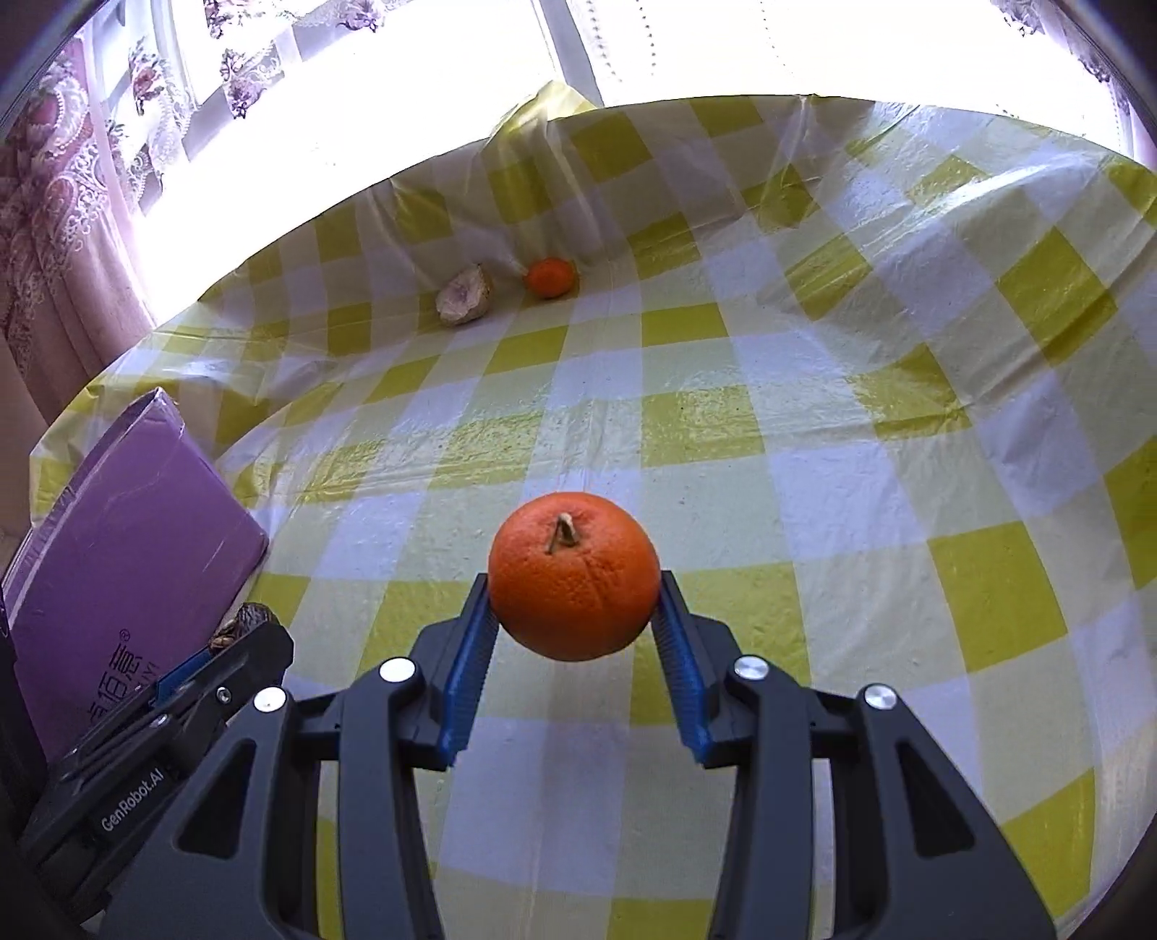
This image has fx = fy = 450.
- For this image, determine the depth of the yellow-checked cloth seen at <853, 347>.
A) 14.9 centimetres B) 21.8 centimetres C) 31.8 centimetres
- B
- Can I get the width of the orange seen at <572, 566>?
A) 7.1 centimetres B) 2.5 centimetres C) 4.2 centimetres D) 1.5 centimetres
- C
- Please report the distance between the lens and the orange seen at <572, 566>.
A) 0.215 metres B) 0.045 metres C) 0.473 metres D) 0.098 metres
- D
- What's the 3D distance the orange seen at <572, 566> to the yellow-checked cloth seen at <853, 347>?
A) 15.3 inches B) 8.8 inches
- B
